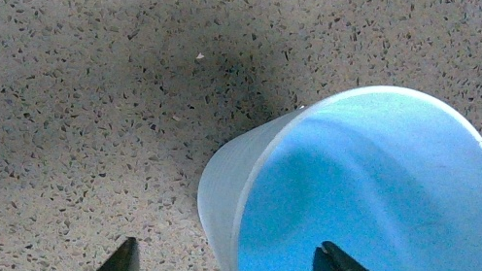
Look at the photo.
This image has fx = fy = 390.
- sideways offset of the cup seen at column 365, row 225 from fingertips: 6 cm right
